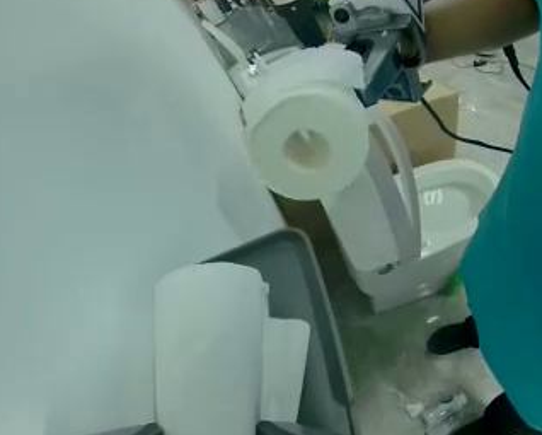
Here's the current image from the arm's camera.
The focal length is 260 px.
**Let me check the distance from pixel (374, 280) to pixel (362, 393). Measure in cm.**
53.7cm.

**depth of pixel (430, 376)
Measure in cm.**
92.7cm.

**If I'm looking through this camera, how far away is pixel (317, 84), in cm?**
21.6cm.

**Is it more than 60cm from the camera to pixel (435, 270)?**
Yes.

**Which sits in front relative to the camera, pixel (362, 393) or pixel (297, 145)?**
Pixel (297, 145).

**How far apart are pixel (430, 376) and pixel (297, 145) in real space, point to point, in cm?**
119.4cm.

**What distance is there between pixel (435, 270) and pixel (317, 84), in cm?**
96.9cm.

**Of pixel (374, 280) and pixel (326, 79), which is a longer way from the camera?**
Pixel (374, 280).

